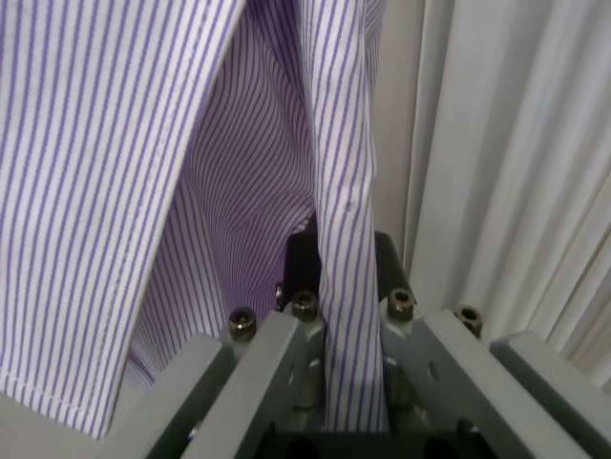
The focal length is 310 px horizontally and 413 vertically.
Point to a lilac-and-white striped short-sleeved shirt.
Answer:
(239, 143)

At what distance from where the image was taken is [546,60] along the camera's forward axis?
371 mm

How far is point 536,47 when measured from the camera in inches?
14.62

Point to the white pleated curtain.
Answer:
[496, 143]
